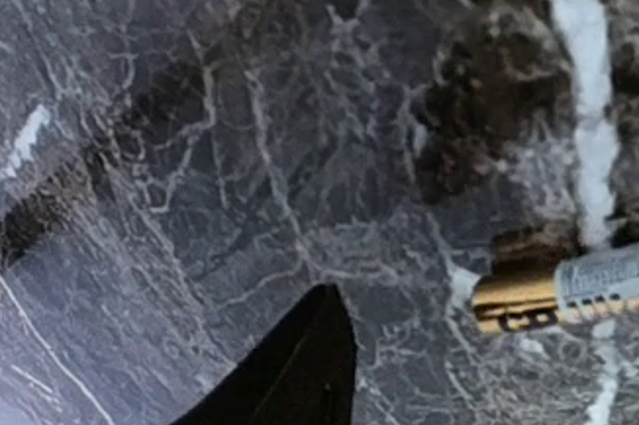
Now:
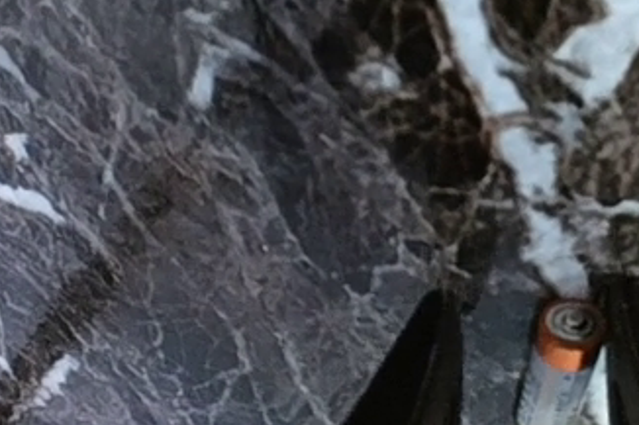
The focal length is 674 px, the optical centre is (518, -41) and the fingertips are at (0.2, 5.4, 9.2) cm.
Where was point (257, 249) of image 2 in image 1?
out of view
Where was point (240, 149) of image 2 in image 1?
out of view
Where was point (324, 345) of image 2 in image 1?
[295, 93]
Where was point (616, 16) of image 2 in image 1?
out of view
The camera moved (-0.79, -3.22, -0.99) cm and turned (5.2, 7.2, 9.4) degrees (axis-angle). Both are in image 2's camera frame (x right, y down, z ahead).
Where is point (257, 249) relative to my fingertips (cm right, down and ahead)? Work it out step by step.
Match in image 1: out of view, so can't triangulate
Estimated depth ~ 9.5 cm
Right of the camera ~ -4.2 cm
Down from the camera ~ 4.6 cm
From the fingertips = (right, down, depth) - fingertips = (-4.2, 4.6, 9.5) - (0.2, 5.4, 9.2) = (-4.4, -0.8, 0.3) cm
Between the fingers? maybe
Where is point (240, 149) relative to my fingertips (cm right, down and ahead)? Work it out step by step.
Match in image 1: out of view, so can't triangulate
Estimated depth ~ 8.9 cm
Right of the camera ~ -4.0 cm
Down from the camera ~ 2.7 cm
From the fingertips = (right, down, depth) - fingertips = (-4.0, 2.7, 8.9) - (0.2, 5.4, 9.2) = (-4.2, -2.7, -0.3) cm
Between the fingers? no
